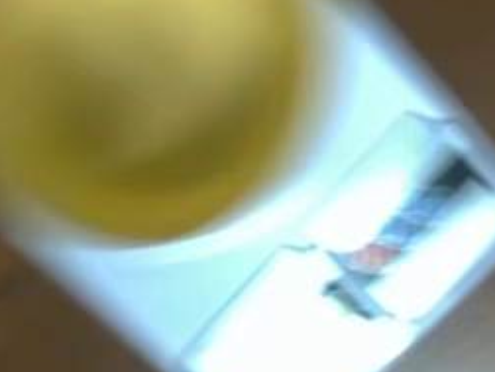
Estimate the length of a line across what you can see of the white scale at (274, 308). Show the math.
Real size ≈ 17.1 cm
Edges: (139, 353), (440, 84)
Size in the image = √((440 - 139)² + (353 - 84)²) = 404 px
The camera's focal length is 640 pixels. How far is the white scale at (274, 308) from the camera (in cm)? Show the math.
Depth = focal length · real size / size in the image = 640 · 17.1 / 404 = 27.1 cm
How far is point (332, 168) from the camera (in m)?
0.26
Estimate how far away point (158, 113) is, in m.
0.23
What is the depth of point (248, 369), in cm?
26.4
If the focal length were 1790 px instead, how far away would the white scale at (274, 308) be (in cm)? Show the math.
Depth = focal length · real size / size in the image = 1790 · 17.1 / 404 = 75.8 cm
